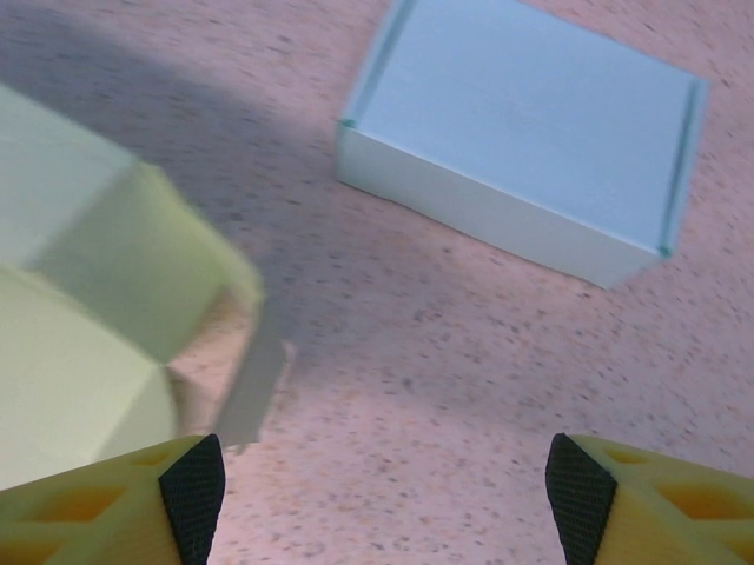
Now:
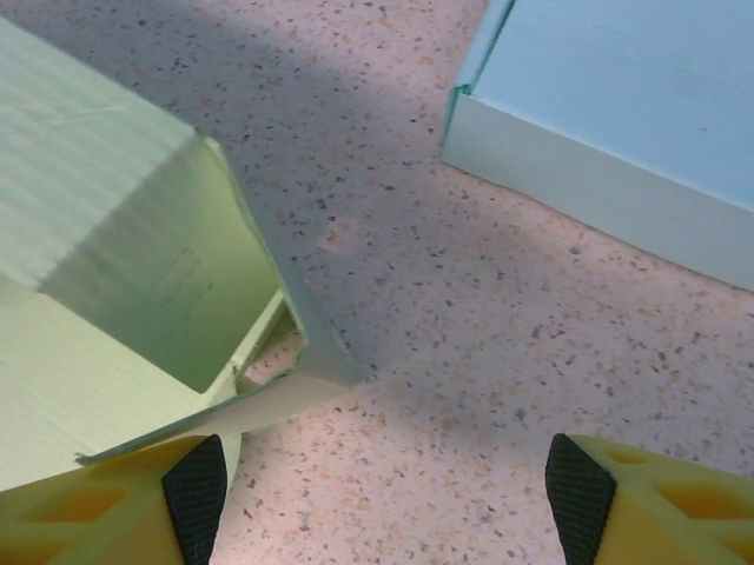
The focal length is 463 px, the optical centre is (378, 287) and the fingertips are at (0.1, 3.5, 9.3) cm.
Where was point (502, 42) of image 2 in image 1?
[380, 87]
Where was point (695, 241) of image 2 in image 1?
[530, 239]
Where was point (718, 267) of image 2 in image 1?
[553, 260]
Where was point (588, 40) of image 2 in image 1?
[444, 88]
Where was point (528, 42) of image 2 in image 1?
[398, 88]
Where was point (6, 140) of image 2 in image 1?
out of view
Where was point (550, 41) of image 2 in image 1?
[416, 87]
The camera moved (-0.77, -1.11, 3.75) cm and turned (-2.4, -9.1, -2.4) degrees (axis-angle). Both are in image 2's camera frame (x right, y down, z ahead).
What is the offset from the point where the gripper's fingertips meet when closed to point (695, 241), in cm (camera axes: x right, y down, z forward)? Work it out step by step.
Same point in image 1: (530, 239)
Lens distortion: small
Without the rotation = (530, 239) rotated by (2.4, 9.1, 2.4) degrees = (620, 224)
Shift in x = 620 - 695 = -75 px
Pixels from centre = 620 - 378 = 242 px
Depth = (focal length * move right - pixels from centre * move ahead) / shift = (463 * (-0.77) - 242 * 3.75) / (-75) = (-356.51 - 907.5) / (-75) = -1264.01 / (-75) = 16.9 cm
Right of the camera ≈ 11.8 cm
Down from the camera ≈ -1.7 cm
From the fingertips = (right, down, depth) - fingertips = (11.8, -1.7, 16.9) - (0.1, 3.5, 9.3) = (11.7, -5.2, 7.6) cm
Would the fingertips close on that exact spot? no
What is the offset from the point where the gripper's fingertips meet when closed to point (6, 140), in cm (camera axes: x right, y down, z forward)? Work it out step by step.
Same point in image 1: out of view, so can't triangulate
Estimated depth ≈ 7.6 cm
Right of the camera = (x - centre x) * depth / focal length = (6 - 378) * 7.6 / 463 = -6.1 cm
Down from the camera = (y - centre y) * depth / focal length = (140 - 287) * 7.6 / 463 = -2.4 cm
From the fingertips = (right, down, depth) - fingertips = (-6.1, -2.4, 7.6) - (0.1, 3.5, 9.3) = (-6.2, -5.9, -1.7) cm
Would the fingertips close on that exact spot? no
